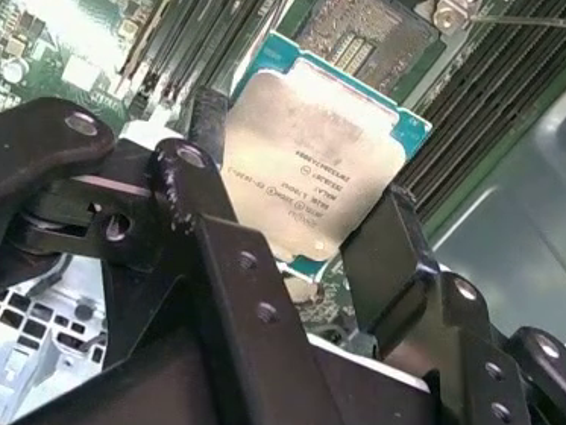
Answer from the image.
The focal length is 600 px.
Q1. Where along the depth axis is the small flat silver-grey square cpu near (331, 149), counting from the camera? Give it in centimeters.
A1. Approximately 14 cm.

Q2. Say the depth of the open metal-framed socket near (369, 8). Give it in centimeters.
A2. Its depth is about 25 cm.

Q3. what depth is the spot at (398, 289) at
Give it in centimeters.
A3. About 13 cm.

Q4. Is the spot at (295, 120) in front of the spot at (28, 56), as seen from the camera?
A4. yes

Q5. please estimate depth for the spot at (496, 64)
Give it in centimeters.
A5. Roughly 26 cm from the viewpoint.

